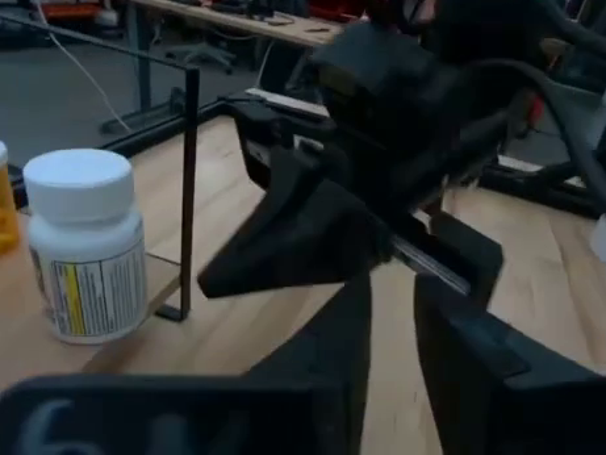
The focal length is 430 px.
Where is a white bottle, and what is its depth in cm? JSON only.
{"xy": [84, 229], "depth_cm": 19.8}
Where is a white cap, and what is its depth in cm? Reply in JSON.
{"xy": [79, 179], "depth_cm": 18.8}
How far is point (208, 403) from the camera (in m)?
0.034
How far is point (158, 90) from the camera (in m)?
3.216
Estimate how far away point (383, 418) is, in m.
0.275
